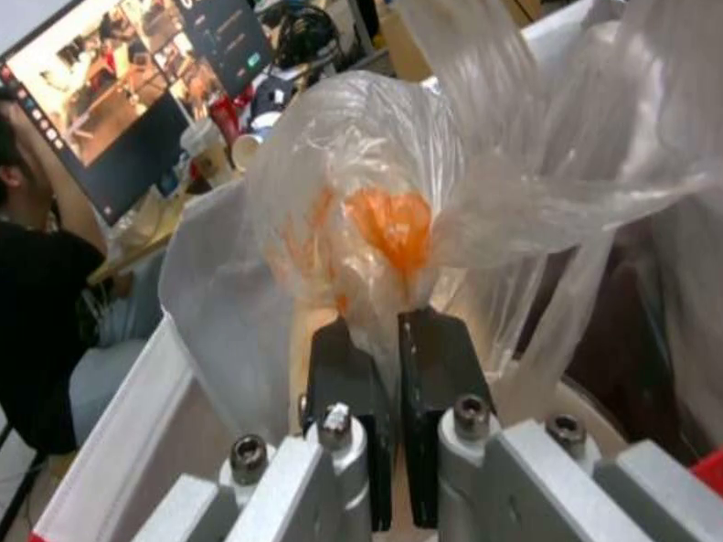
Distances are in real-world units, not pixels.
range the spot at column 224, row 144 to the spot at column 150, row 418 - 96.2 cm
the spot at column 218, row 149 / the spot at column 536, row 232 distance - 112.4 cm
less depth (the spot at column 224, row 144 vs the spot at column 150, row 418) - the spot at column 150, row 418
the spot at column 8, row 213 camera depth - 122.5 cm
